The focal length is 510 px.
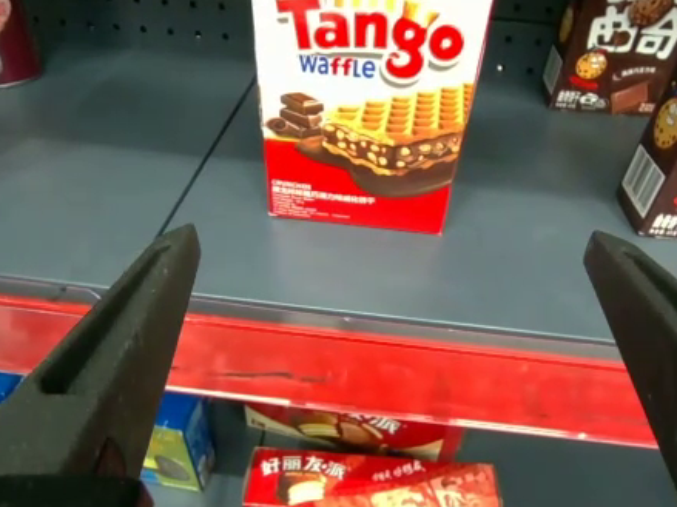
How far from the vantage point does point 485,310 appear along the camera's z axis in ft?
0.802

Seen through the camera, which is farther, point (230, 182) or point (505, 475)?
point (505, 475)

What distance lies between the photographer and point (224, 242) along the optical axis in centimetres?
27.6

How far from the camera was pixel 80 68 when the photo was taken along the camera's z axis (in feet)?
1.404

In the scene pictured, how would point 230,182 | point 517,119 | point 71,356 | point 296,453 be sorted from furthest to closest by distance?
point 296,453
point 517,119
point 230,182
point 71,356

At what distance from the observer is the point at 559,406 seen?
0.756 feet

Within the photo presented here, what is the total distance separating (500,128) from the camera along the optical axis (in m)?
0.387

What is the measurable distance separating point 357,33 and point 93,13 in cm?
34.1

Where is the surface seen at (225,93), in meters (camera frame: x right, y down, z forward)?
(-0.089, -0.128, 0.407)

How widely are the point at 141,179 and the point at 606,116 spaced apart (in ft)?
1.205

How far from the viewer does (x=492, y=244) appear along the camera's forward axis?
284 millimetres

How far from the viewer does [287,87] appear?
23.9 cm

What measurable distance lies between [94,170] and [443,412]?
25.4 centimetres

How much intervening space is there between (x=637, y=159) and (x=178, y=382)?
28.9 centimetres

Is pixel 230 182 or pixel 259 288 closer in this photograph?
pixel 259 288

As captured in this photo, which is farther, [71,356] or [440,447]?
[440,447]

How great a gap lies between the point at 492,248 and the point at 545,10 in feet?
0.843

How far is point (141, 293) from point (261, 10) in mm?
162

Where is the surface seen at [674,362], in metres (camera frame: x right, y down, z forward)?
(0.060, 0.019, 0.086)

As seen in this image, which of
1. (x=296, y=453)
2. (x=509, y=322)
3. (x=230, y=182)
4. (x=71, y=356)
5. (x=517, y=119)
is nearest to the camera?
(x=71, y=356)

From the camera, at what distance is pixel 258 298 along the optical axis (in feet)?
0.810

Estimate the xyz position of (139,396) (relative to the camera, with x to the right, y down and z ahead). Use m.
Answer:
(-0.035, 0.025, 0.089)

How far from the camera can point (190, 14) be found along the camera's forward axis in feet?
1.439
